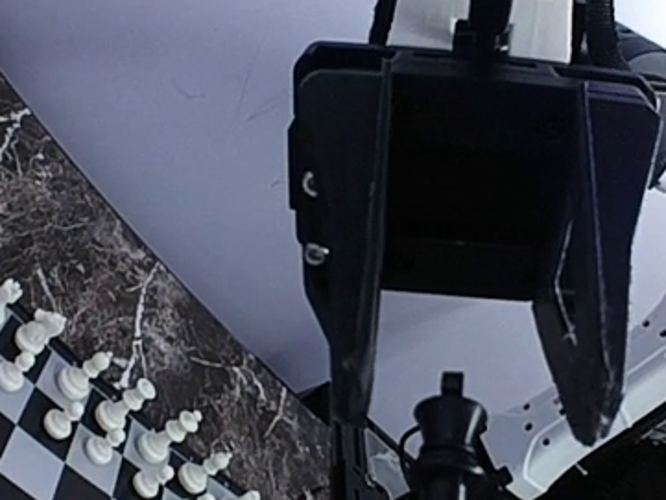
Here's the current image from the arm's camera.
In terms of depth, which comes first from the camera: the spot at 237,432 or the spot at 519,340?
the spot at 237,432

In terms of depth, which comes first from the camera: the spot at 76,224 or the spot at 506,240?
the spot at 506,240

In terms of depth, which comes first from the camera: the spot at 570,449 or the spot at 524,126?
the spot at 524,126

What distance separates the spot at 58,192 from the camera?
around 468 millimetres

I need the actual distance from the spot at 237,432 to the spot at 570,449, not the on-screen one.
around 252 millimetres

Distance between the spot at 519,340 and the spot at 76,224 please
around 475 millimetres

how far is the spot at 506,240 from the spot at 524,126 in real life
around 36 millimetres

